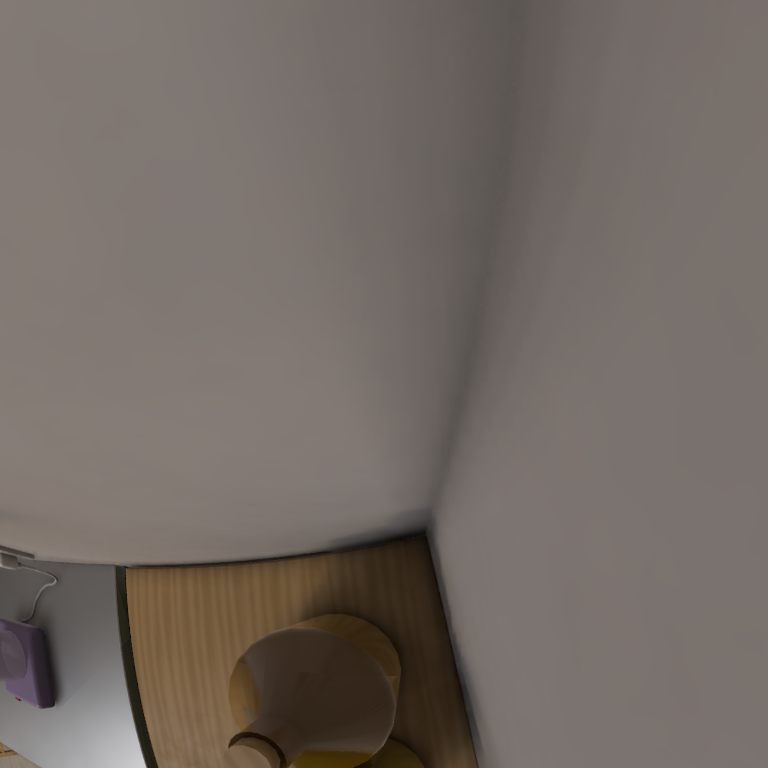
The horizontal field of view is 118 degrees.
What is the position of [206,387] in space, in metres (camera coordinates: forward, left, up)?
(0.097, 0.050, -0.001)

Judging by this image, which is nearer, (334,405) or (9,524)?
(334,405)

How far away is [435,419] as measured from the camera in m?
0.15

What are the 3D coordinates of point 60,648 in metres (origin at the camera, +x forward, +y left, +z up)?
(0.370, 0.597, -0.488)

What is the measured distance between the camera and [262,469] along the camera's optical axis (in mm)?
160

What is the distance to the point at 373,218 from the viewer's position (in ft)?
0.21

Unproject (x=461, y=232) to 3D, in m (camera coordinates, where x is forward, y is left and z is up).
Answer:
(0.069, -0.015, 0.030)

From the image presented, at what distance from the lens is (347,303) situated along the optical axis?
0.08m

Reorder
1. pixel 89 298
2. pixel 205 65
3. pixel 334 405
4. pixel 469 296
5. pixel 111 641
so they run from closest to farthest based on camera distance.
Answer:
1. pixel 205 65
2. pixel 89 298
3. pixel 469 296
4. pixel 334 405
5. pixel 111 641

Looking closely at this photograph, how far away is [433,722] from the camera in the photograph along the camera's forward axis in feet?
1.11

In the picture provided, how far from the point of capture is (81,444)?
0.11 m

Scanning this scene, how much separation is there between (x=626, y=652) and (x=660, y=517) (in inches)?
1.09

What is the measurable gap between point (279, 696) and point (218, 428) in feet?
0.76

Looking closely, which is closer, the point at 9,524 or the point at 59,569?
the point at 9,524

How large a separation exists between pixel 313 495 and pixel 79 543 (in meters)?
0.33

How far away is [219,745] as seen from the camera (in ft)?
1.04

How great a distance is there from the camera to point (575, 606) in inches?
2.29

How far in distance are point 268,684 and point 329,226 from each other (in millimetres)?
312

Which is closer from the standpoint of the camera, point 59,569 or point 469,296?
point 469,296

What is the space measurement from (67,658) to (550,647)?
0.81 meters

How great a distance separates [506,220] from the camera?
6.2cm

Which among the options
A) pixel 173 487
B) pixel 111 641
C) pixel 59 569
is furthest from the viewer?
pixel 59 569

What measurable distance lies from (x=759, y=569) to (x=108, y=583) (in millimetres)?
732
